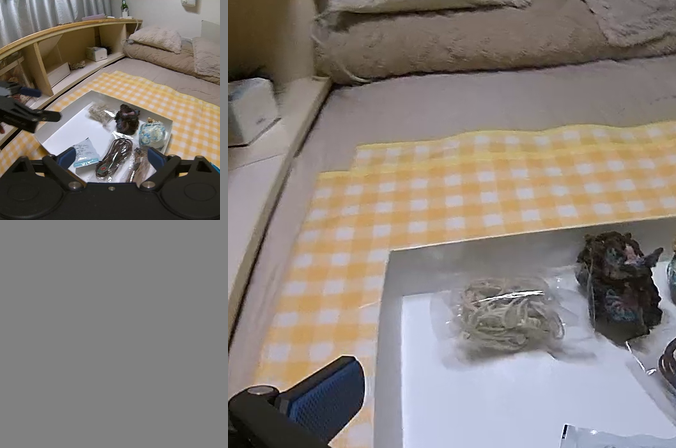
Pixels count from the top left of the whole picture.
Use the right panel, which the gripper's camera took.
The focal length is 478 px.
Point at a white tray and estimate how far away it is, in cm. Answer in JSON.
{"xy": [555, 234], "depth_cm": 39.7}
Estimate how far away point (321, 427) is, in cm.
10.6
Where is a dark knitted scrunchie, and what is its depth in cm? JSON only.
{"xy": [619, 289], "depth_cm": 35.0}
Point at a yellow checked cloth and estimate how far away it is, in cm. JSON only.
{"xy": [587, 167], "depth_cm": 55.6}
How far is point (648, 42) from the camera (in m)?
0.823
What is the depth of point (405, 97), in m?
0.747
